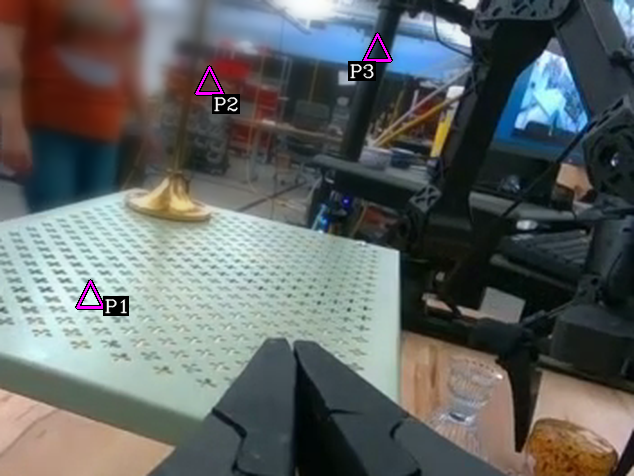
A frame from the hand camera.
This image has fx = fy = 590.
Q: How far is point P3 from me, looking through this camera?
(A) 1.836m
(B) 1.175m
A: (B) 1.175m
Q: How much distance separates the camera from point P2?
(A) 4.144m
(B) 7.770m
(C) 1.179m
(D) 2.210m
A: (A) 4.144m
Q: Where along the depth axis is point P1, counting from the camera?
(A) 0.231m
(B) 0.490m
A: (A) 0.231m
